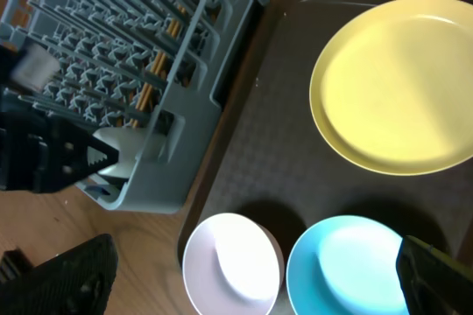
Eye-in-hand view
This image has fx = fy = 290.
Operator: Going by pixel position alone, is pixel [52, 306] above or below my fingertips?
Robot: In the photo, pixel [52, 306] is below the fingertips.
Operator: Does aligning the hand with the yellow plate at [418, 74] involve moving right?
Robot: yes
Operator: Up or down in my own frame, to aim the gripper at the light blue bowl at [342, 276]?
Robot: You'd move down.
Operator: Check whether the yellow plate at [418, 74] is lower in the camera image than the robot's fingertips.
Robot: No.
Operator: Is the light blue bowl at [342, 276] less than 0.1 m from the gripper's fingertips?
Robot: no
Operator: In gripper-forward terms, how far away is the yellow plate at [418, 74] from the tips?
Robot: 23 cm more.
